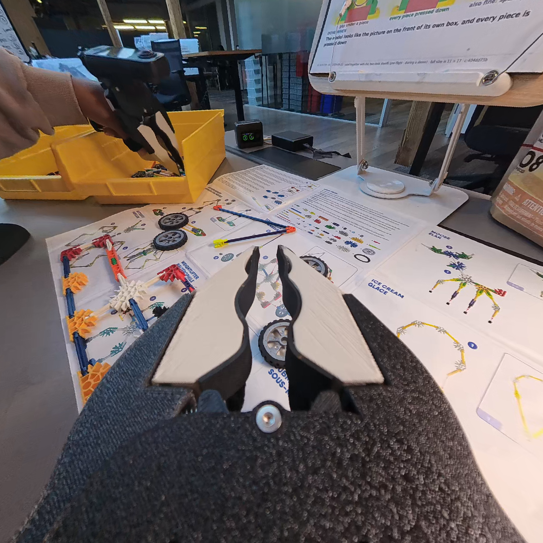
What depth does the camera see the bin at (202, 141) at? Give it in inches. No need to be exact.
17 in.
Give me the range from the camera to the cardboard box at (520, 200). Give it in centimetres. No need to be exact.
29 cm.
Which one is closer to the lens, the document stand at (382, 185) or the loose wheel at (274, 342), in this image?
The loose wheel.
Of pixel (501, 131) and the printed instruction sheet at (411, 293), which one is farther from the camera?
Pixel (501, 131).
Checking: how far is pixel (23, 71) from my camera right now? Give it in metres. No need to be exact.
0.31 m.
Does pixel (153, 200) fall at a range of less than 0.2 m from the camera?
Nope.
